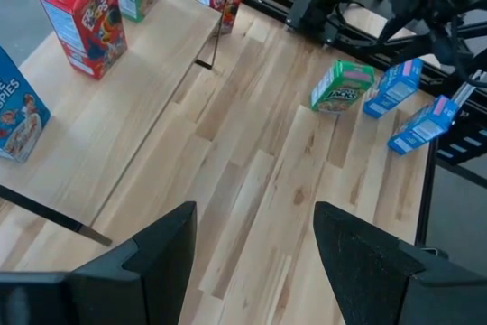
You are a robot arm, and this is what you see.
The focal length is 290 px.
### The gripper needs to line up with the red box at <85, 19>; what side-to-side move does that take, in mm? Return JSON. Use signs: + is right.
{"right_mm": -174}

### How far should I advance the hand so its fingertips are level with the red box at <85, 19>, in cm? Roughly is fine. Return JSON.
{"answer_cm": 26}

